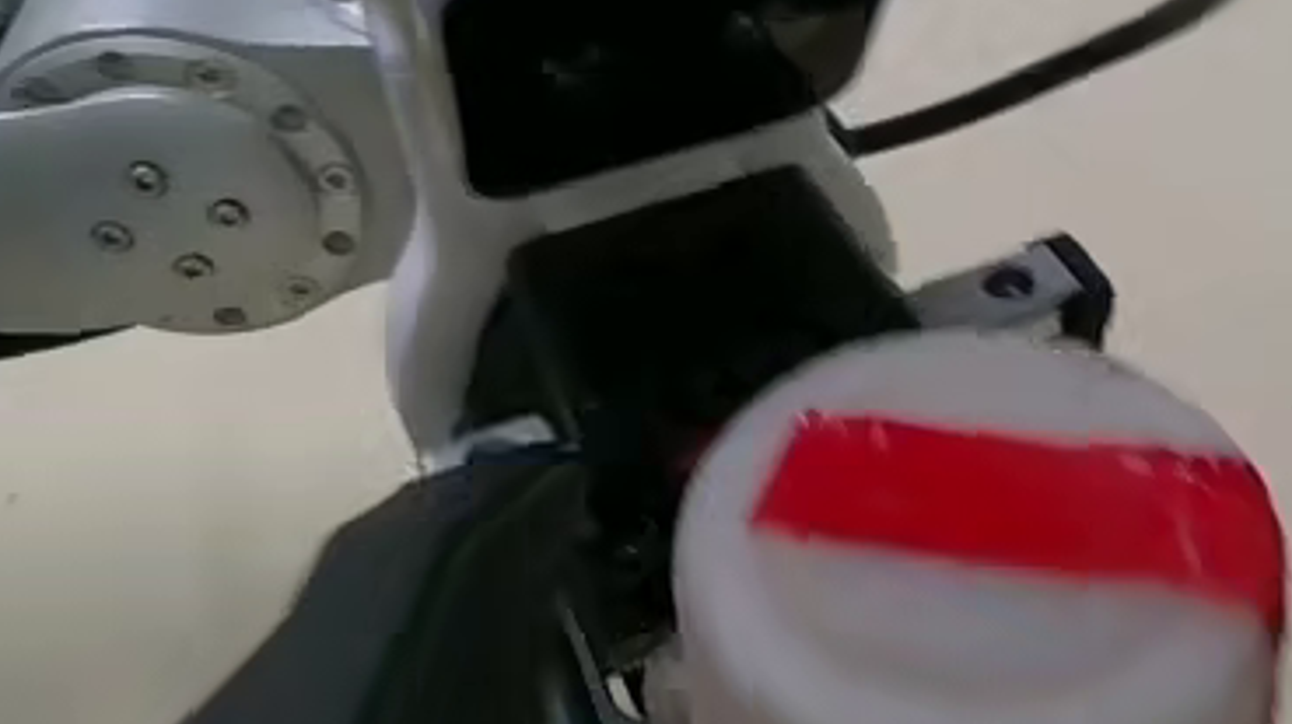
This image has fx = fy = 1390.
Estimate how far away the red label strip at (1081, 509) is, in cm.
9.7
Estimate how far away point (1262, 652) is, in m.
0.091
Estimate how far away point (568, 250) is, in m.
0.150
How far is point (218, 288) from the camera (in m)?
0.222
